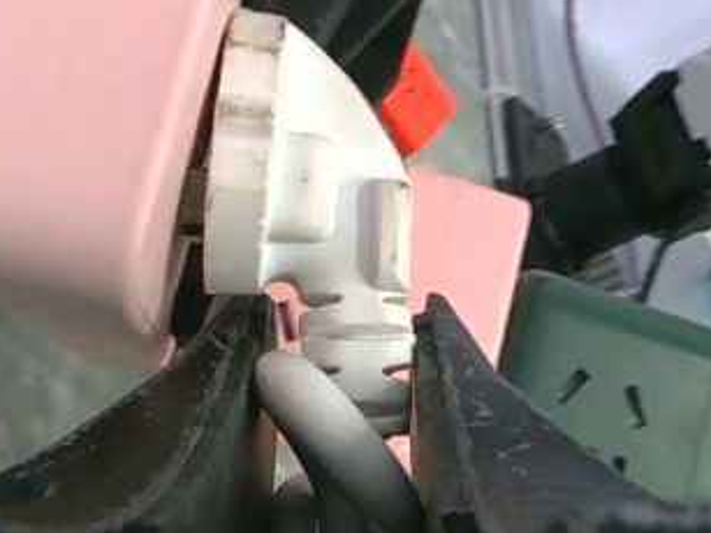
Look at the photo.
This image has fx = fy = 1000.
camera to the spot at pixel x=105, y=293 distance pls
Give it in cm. 8.8 centimeters
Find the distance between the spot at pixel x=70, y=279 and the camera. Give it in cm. 8.8 centimeters
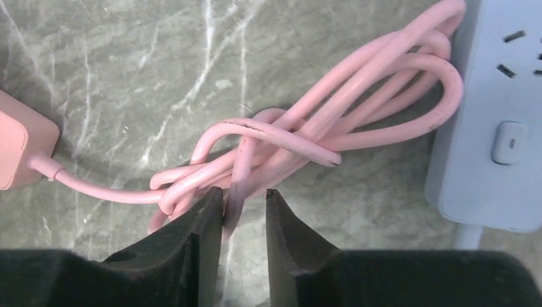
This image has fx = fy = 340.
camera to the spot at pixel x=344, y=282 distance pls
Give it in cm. 3.3 centimeters
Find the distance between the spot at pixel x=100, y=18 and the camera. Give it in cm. 19.2 centimeters
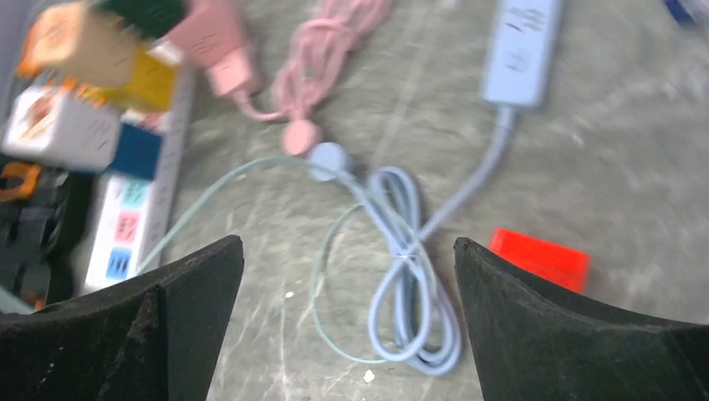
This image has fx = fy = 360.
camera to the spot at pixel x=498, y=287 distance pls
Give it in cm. 10.0 centimeters
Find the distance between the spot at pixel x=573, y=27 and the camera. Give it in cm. 30.9 centimeters
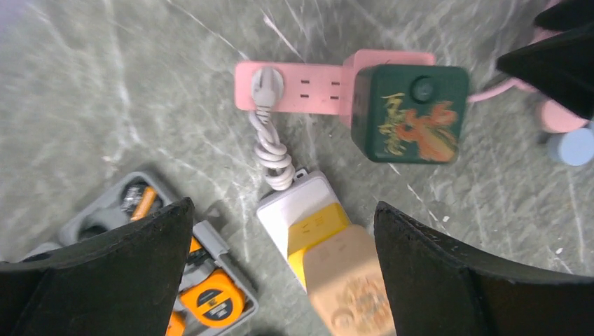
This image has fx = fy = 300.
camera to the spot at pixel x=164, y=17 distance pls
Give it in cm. 29.1 centimeters
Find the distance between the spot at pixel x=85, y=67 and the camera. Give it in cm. 30.1 centimeters
